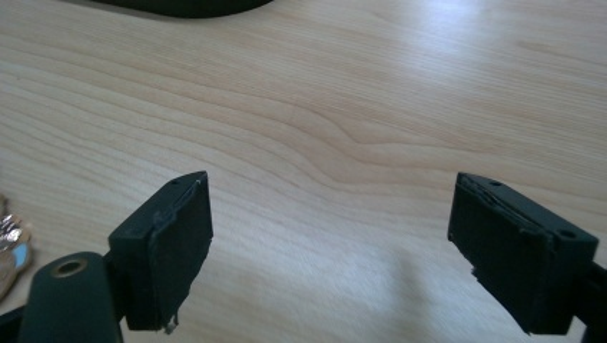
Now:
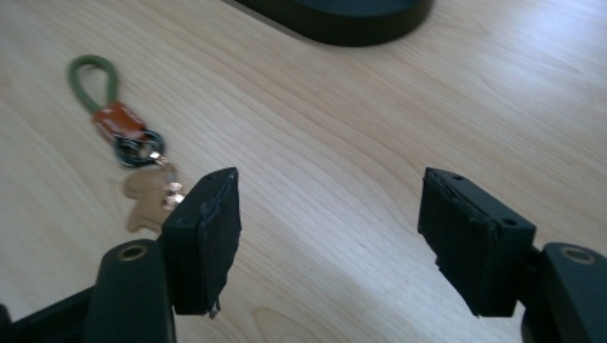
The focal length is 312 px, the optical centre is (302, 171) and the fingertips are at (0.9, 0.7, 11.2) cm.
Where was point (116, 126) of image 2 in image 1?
out of view
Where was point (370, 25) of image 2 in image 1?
out of view
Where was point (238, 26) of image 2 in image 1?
[88, 23]
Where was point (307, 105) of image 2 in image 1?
[183, 82]
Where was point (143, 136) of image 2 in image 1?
out of view
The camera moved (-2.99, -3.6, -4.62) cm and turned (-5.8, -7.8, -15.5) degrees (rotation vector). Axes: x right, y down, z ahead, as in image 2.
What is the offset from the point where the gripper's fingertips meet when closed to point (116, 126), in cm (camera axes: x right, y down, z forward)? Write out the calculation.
Same point in image 1: out of view, so can't triangulate
Estimated depth ≈ 21.3 cm
Right of the camera = (x - centre x) · depth / focal length = (116 - 302) · 21.3 / 312 = -12.7 cm
Down from the camera = (y - centre y) · depth / focal length = (126 - 171) · 21.3 / 312 = -3.1 cm
Offset = (right, down, depth) - fingertips = (-12.7, -3.1, 21.3) - (0.9, 0.7, 11.2) = (-13.6, -3.8, 10.1) cm
Between the fingers? no
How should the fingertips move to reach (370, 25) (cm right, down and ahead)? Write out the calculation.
Same point in image 1: out of view, so can't triangulate
Estimated depth ≈ 23.8 cm
Right of the camera = (x - centre x) · depth / focal length = (370 - 302) · 23.8 / 312 = 5.2 cm
Down from the camera = (y - centre y) · depth / focal length = (25 - 171) · 23.8 / 312 = -11.1 cm
Offset = (right, down, depth) - fingertips = (5.2, -11.1, 23.8) - (0.9, 0.7, 11.2) = (4.3, -11.8, 12.6) cm
Between the fingers? no
